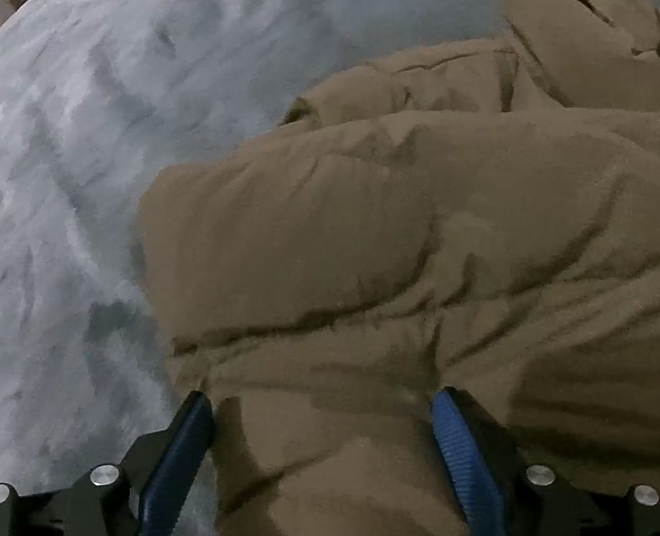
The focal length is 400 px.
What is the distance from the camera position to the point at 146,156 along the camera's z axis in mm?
190

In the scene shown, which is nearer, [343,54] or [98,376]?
[98,376]

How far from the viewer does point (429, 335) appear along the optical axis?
123mm

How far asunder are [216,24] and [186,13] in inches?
1.87

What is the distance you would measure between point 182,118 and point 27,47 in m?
0.34

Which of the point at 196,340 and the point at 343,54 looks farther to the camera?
the point at 343,54

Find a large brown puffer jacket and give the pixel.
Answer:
(482,247)

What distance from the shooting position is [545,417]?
102 mm

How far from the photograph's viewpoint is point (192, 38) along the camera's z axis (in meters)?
0.24

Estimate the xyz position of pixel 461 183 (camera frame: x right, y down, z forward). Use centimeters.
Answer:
(4.5, -2.9, 12.8)

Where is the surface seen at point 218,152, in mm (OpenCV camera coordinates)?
(-55, -58, 185)

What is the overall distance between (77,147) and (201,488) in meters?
0.21

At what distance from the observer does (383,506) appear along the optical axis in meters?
0.08

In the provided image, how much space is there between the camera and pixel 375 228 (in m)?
0.13

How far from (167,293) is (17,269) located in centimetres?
11.4

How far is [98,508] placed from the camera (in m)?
0.06

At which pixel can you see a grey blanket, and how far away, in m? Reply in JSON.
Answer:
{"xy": [18, 208], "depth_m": 0.183}

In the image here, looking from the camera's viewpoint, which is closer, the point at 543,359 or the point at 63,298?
the point at 543,359

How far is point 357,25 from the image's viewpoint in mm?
229
